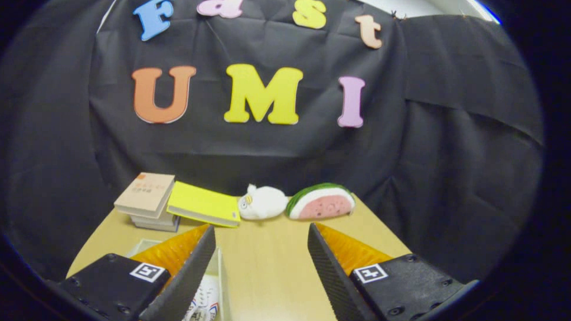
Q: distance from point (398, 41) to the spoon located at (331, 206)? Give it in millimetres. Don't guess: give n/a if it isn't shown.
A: n/a
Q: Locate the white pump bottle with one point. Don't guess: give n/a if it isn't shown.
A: n/a
Q: Locate the white plush toy and estimate the distance from the camera (millimetres). Don't guess: give n/a if it isn't shown.
A: (262, 202), 670 mm
Q: Any idea how far point (227, 271) is from the watermelon-slice cushion located at (322, 202)? Give it in millimetres. Don't guess: give n/a if it isn't shown.
A: It's about 435 mm.
Q: Give a pixel on a pale wood-grain desk, and its distance along the optical axis in millimetres. Don't guess: give n/a if it isn't shown.
A: (265, 281), 409 mm
Q: So which is further, point (193, 121) or point (309, 133)?
A: I'd go with point (309, 133).
Q: camera to the bright yellow notebook located at (202, 203) distance pls
Give it in millimetres. Don't guess: give n/a if it isn't shown.
A: 595 mm or so.
